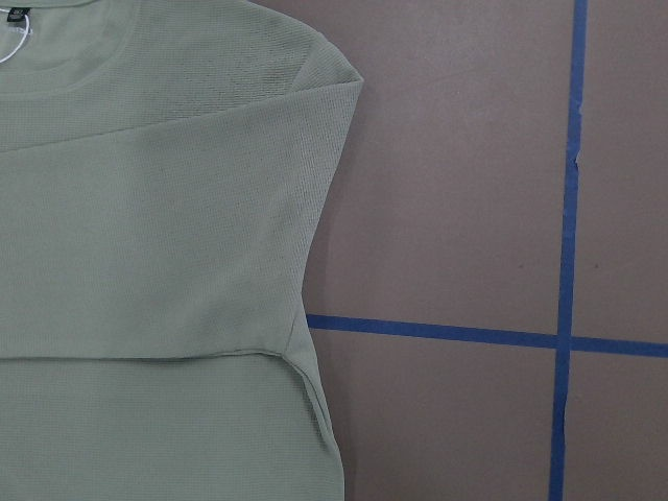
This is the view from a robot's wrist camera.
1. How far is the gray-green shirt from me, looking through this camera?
35.7 cm
